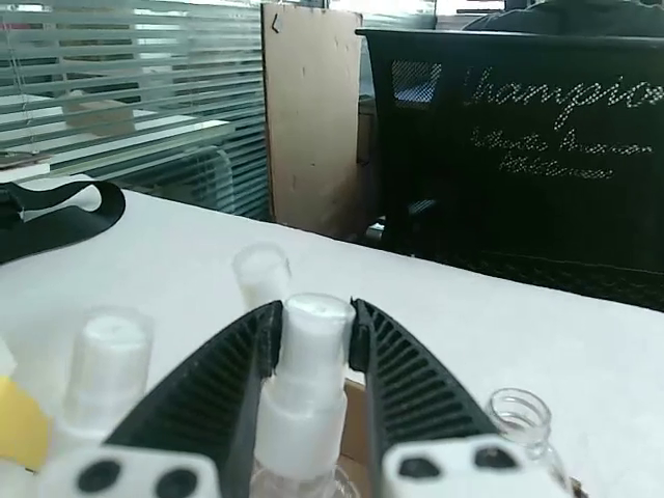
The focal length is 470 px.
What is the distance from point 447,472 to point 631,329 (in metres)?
0.421

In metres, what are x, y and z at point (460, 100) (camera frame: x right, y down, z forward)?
(0.155, -0.196, 0.614)

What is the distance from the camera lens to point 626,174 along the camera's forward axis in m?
0.580

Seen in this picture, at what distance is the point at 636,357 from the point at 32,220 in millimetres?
612

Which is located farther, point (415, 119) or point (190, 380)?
point (415, 119)

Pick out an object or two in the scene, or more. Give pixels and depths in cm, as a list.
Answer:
- uncapped bottle [519,414]: 32.3 cm

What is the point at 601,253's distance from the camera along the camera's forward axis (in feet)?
2.088

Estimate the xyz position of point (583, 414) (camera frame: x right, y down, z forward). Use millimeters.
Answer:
(168, 114, 325)

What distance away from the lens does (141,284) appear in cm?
43.7

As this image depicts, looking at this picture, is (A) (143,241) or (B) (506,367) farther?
(A) (143,241)

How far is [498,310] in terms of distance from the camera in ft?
1.451

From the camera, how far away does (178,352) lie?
0.355 m

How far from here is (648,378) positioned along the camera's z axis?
361 mm

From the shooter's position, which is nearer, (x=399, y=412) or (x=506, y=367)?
(x=399, y=412)

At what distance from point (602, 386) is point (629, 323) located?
10.5 cm

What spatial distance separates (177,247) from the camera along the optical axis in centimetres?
51.7

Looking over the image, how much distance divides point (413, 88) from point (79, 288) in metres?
0.470

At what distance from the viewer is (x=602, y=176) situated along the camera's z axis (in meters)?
0.598
